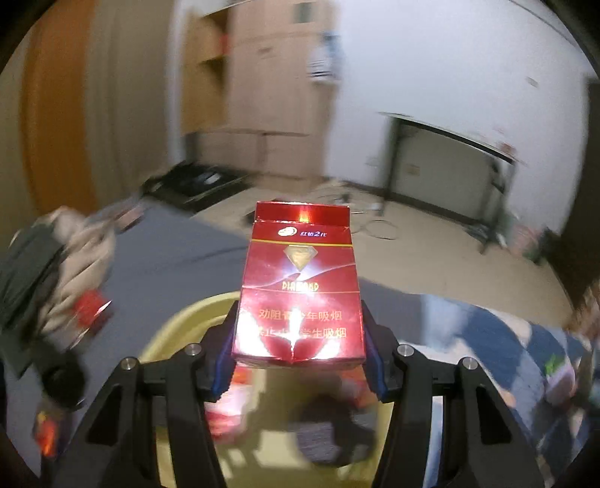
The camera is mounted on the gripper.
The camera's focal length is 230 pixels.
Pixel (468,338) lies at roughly 0.24 m from the camera.
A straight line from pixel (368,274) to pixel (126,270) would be 1.05 m long.
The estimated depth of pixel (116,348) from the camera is 0.21 m.
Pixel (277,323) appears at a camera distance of 0.09 m.
